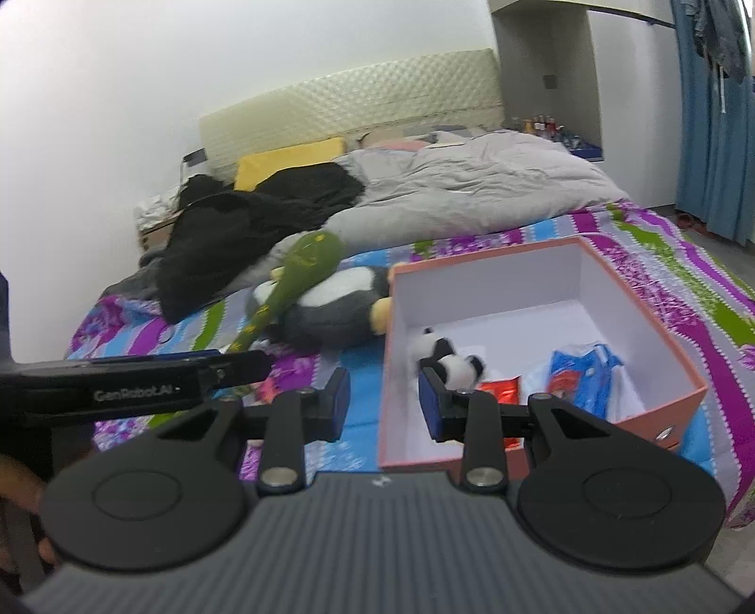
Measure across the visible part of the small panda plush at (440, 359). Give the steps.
True size ~ 10.0 cm
Endpoints: (414, 343), (477, 382)
Apparent size = sqrt((477 - 414)**2 + (382 - 343)**2) = 74 px
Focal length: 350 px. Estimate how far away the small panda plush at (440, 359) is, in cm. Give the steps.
Distance = focal length * true size / apparent size = 350 * 10.0 / 74 = 47.3 cm
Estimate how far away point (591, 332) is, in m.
0.470
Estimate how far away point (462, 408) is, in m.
0.107
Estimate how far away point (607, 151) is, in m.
1.551
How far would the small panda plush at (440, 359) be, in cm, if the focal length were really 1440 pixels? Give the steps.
Distance = focal length * true size / apparent size = 1440 * 10.0 / 74 = 194.6 cm
